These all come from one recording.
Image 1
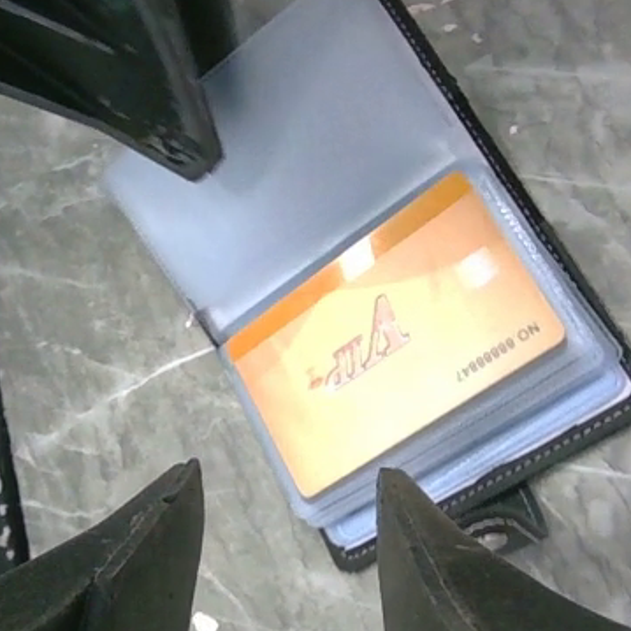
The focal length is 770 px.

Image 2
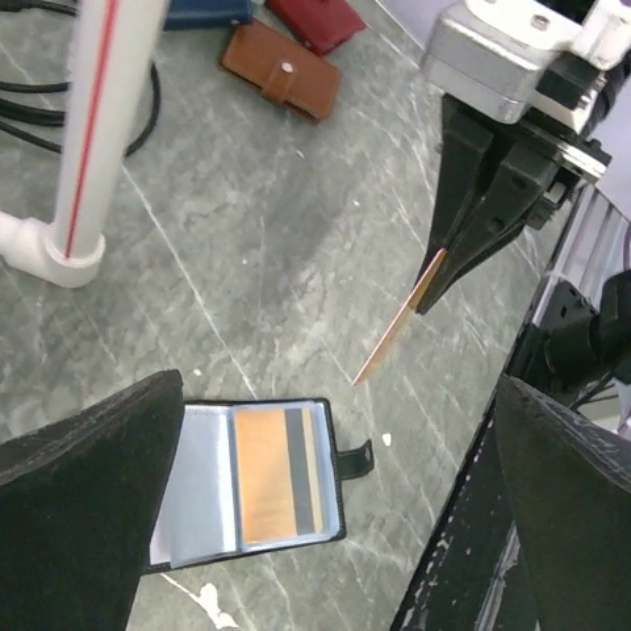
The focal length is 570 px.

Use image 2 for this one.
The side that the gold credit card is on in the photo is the right.
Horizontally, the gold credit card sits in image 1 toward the right.
